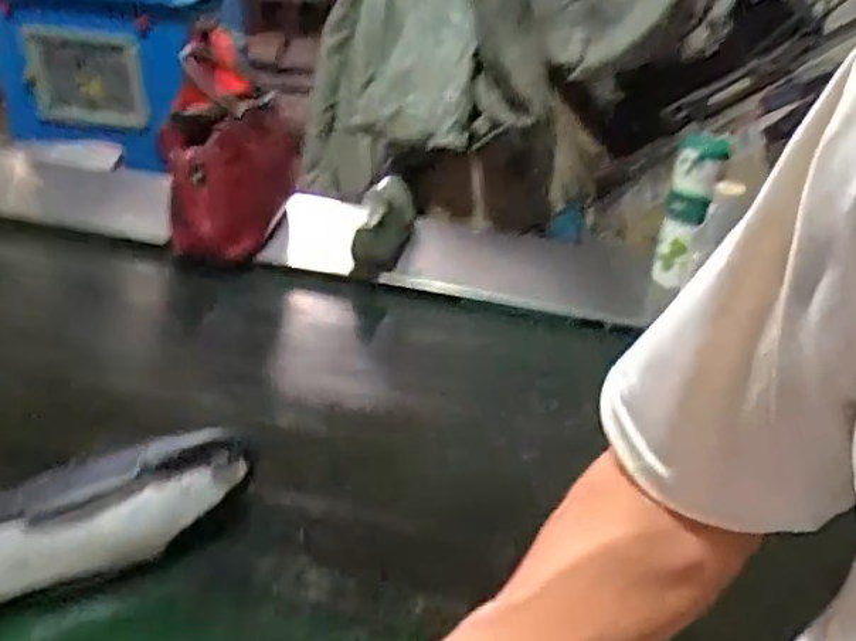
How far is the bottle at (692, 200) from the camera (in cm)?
115.3
